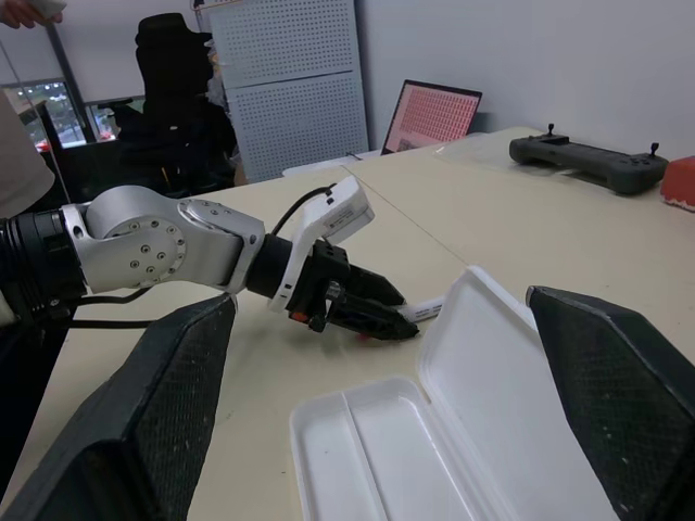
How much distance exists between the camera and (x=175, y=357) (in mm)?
69

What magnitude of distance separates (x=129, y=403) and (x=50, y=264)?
266 millimetres

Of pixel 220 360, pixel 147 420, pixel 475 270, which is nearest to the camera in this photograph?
pixel 147 420

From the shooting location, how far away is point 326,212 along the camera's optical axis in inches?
12.82

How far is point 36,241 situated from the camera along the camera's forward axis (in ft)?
0.88

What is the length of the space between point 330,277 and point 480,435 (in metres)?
0.16

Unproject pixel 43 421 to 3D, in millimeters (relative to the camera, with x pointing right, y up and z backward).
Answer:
(-249, -134, -352)

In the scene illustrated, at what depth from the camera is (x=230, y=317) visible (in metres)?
0.10

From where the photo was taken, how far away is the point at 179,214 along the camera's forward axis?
30.1 centimetres

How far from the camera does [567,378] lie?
86mm

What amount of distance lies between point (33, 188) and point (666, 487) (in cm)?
96.2

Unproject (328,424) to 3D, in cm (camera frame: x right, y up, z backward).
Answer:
(-1.1, -12.3, -32.1)

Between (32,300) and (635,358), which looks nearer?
(635,358)

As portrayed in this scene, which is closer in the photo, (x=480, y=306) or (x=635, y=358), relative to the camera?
(x=635, y=358)

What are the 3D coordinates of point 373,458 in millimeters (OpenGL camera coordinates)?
(20, -135, -293)

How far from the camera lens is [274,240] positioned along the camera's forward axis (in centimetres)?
34.4

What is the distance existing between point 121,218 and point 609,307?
10.90 inches

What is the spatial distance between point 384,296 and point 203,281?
0.15 metres

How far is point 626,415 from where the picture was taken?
0.07 m

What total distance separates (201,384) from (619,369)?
0.07 meters

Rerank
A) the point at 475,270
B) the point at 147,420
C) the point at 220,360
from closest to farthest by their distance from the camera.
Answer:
the point at 147,420 → the point at 220,360 → the point at 475,270

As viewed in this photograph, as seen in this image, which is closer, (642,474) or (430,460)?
(642,474)

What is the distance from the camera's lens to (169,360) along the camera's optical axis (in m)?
0.07
